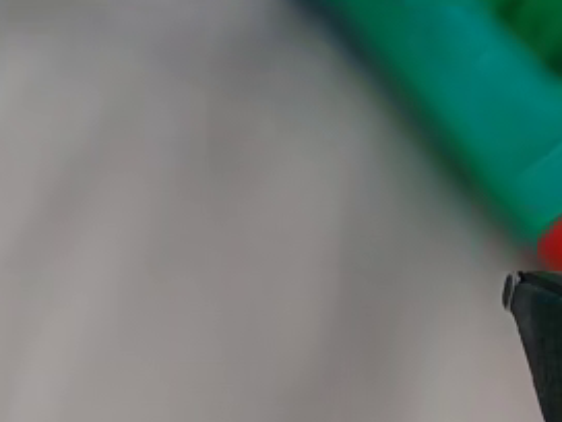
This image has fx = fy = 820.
<question>Depth check: which is nearer the camera, the surface at column 341, row 63 or the surface at column 255, row 195?</question>
<answer>The surface at column 255, row 195</answer>
<question>How much distance separates the camera from the surface at column 21, row 129? [cm]</question>
<answer>23.4 cm</answer>
<question>How far off is the surface at column 418, row 92 from the surface at column 341, row 63? [cm]</question>
<answer>3.9 cm</answer>
<question>camera to the surface at column 529, row 168 distance pls
[cm]</question>
<answer>22.2 cm</answer>
<question>Please give distance of the surface at column 21, row 129 from the surface at column 255, row 195. [cm]</question>
<answer>7.1 cm</answer>
